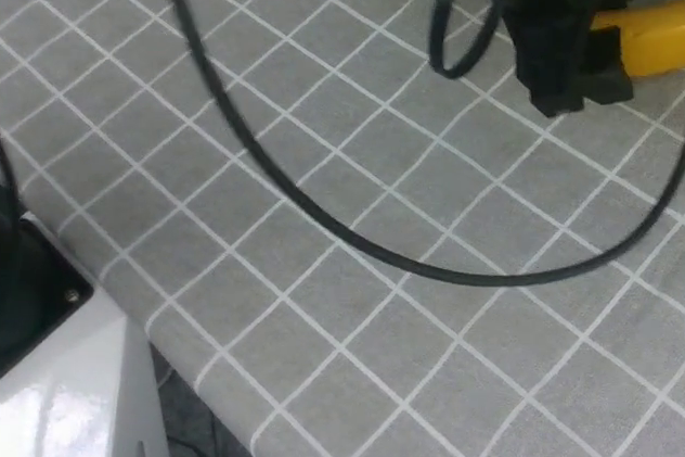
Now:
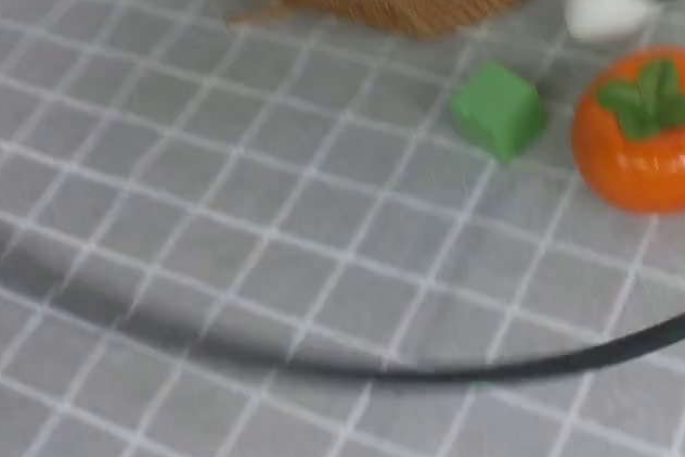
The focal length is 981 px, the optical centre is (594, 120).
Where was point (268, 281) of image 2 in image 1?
[533, 179]
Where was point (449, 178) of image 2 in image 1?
out of view
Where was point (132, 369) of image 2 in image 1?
[400, 225]
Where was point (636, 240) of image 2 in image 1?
out of view
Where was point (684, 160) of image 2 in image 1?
out of view
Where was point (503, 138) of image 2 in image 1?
out of view
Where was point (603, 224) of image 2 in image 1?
out of view
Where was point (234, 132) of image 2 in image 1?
hidden
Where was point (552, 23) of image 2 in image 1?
out of view
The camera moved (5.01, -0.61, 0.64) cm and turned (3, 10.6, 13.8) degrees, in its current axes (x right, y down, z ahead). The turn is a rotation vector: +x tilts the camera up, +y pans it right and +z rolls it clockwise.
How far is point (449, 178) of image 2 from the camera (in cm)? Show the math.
In image 1: out of view, so can't triangulate
Estimated depth ≈ 52.6 cm
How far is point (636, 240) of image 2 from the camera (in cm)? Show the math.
In image 1: out of view, so can't triangulate
Estimated depth ≈ 48.7 cm
